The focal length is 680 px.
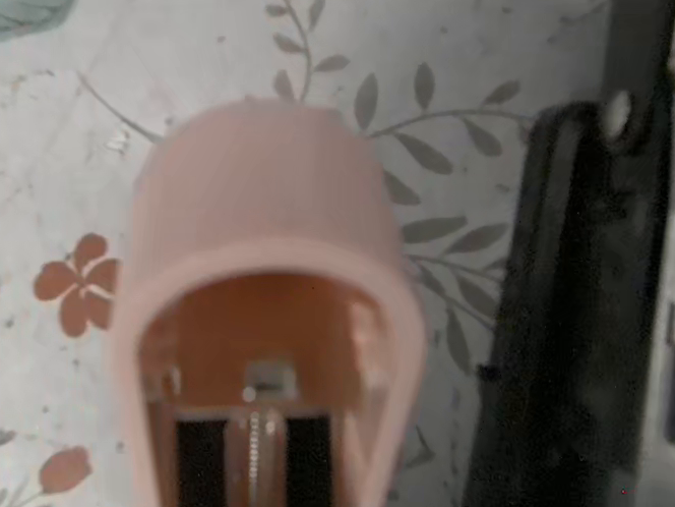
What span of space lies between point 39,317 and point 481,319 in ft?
0.245

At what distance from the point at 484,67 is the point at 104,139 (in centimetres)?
6.6

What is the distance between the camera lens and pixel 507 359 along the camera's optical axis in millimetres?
109

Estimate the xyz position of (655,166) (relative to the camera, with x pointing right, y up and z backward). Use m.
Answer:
(0.039, 0.011, -0.092)

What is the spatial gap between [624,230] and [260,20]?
6.5cm

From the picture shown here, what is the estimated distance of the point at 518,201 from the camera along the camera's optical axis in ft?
0.378

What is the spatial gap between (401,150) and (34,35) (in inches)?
2.65

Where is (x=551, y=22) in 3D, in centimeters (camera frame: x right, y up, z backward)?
(3.5, 3.6, -11.6)

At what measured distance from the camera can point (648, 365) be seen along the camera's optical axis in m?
0.090

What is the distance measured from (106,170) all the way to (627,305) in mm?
82

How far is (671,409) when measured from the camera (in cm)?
9.1

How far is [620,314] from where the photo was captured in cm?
9.3

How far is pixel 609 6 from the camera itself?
0.382 ft

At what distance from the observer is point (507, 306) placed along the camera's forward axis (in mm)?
112

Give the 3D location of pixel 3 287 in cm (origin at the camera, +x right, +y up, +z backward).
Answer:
(-5.9, -0.5, -11.4)

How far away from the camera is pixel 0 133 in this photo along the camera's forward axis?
115mm

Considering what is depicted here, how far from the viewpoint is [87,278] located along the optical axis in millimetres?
115
